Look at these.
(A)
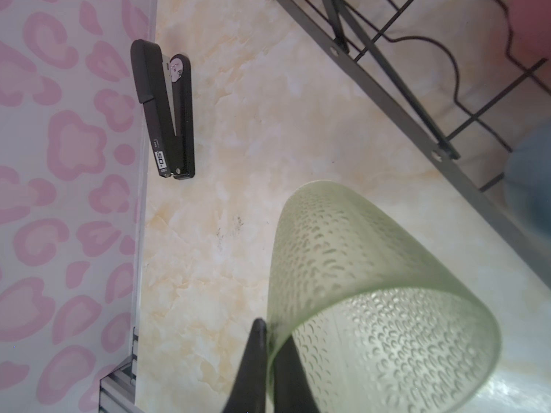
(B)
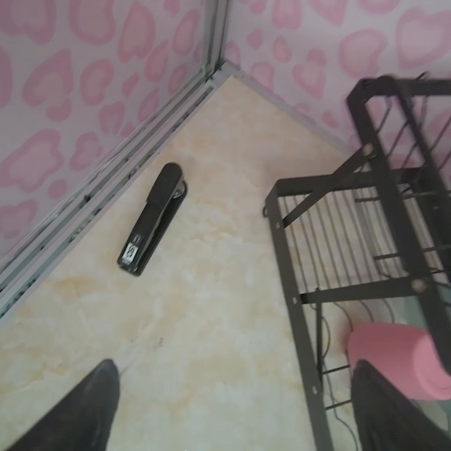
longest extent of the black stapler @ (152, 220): 0.145 meters
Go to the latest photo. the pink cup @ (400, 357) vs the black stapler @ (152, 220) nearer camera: the pink cup
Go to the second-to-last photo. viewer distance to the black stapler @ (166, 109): 0.291 meters
